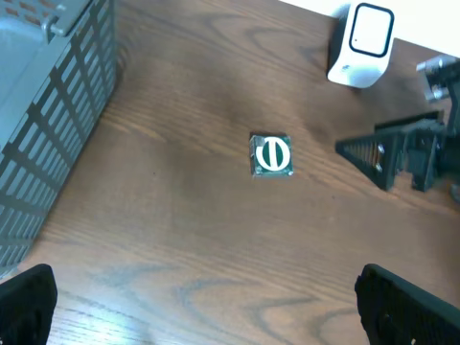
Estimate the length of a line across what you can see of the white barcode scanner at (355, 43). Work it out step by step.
Real span ~ 10.3 cm
Edge pixels: (332, 38), (390, 51)
Apparent span = sqrt((390 - 332)**2 + (51 - 38)**2) = 59 px
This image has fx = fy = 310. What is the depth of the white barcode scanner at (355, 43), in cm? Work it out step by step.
Distance = focal length * real span / apparent span = 310 * 10.3 / 59 = 54.1 cm
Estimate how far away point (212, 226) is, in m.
0.484
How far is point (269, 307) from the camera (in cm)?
46.4
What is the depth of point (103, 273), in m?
0.445
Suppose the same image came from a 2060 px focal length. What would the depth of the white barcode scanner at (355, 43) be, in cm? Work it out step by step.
Distance = focal length * real span / apparent span = 2060 * 10.3 / 59 = 359.6 cm
